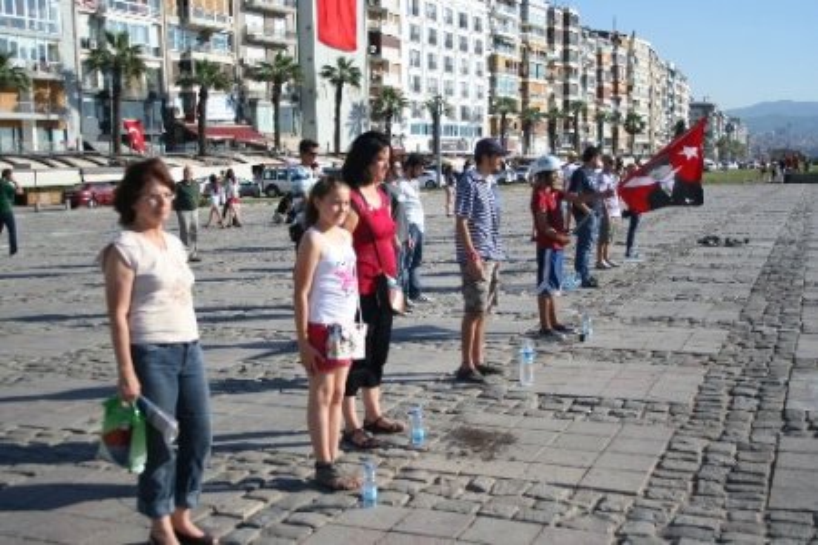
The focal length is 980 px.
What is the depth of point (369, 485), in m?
4.832
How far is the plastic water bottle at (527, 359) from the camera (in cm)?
729.7
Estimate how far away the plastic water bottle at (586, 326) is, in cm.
918.0
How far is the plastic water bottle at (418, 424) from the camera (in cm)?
581.2
